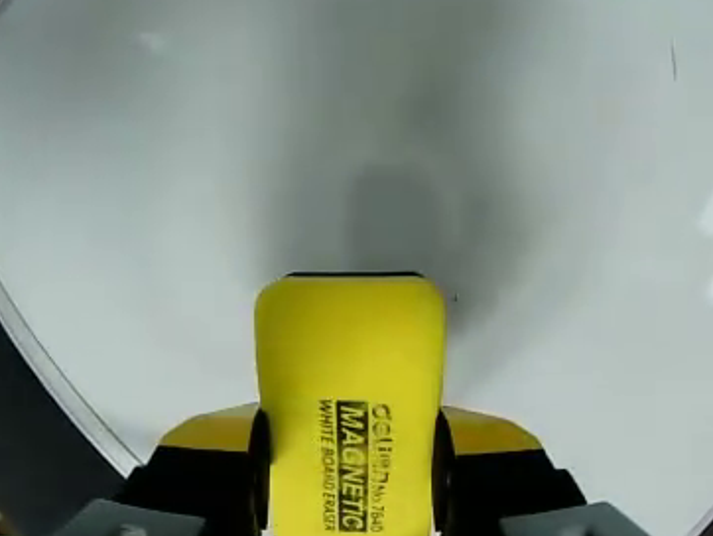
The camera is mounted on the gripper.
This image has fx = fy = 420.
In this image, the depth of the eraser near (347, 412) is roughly 9.7 centimeters.
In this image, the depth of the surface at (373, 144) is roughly 15.4 centimeters.
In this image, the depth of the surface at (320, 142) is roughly 15.4 centimeters.
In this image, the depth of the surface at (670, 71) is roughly 14.9 centimeters.
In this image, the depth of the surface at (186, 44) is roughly 15.0 centimeters.
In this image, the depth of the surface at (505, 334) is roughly 16.1 centimeters.
